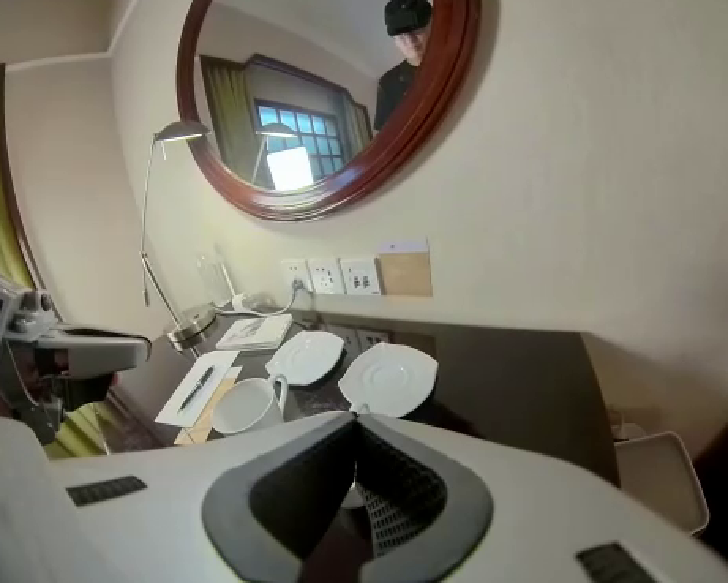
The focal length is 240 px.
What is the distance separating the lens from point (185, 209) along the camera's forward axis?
2.384 feet

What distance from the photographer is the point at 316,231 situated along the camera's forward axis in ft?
1.704

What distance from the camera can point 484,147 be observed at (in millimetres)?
310

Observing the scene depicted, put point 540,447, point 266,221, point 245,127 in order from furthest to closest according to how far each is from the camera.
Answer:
point 266,221
point 245,127
point 540,447

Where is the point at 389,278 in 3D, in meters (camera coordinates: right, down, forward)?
(0.053, -0.026, 0.492)

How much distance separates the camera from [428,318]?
0.489 meters

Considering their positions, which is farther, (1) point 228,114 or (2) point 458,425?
(1) point 228,114

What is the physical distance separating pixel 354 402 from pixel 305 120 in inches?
19.89

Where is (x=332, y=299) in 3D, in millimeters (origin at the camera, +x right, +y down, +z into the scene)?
(-79, 20, 589)

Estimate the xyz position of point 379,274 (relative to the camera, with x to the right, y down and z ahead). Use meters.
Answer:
(0.033, -0.036, 0.497)

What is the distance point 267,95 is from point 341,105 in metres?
0.188

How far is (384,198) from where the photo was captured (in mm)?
419

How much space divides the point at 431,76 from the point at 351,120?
0.152m

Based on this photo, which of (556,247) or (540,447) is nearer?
(540,447)

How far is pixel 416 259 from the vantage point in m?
0.447

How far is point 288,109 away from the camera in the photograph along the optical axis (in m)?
0.395

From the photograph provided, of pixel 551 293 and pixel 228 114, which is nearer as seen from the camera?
pixel 551 293

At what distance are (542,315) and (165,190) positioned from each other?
127.3 centimetres

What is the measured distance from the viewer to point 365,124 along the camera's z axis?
353 millimetres

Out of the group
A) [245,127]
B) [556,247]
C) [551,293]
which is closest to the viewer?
[556,247]

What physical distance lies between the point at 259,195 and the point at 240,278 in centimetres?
33.5

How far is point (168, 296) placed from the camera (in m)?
1.165

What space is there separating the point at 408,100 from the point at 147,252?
1.442 metres
